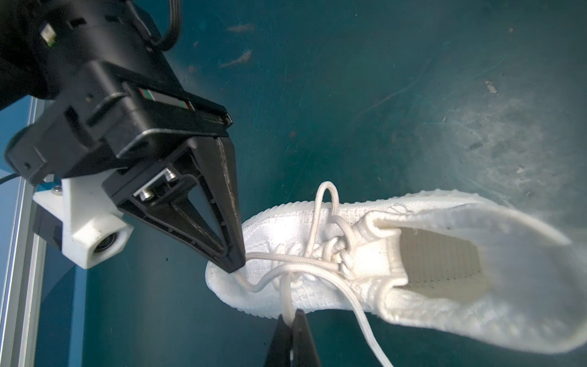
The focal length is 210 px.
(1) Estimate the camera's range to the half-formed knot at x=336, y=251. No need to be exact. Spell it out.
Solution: Thirteen centimetres.
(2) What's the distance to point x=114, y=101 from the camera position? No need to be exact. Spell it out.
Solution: Eight centimetres.
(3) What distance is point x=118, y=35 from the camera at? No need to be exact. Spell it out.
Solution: Nine centimetres.
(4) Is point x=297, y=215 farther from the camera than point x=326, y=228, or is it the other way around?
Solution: Point x=297, y=215.
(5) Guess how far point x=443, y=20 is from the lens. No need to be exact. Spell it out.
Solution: Eighteen centimetres.
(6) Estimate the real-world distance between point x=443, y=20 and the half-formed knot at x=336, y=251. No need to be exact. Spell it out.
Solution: Twenty-one centimetres.
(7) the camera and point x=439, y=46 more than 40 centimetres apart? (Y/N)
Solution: N.
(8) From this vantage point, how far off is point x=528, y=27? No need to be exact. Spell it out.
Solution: Fifteen centimetres.
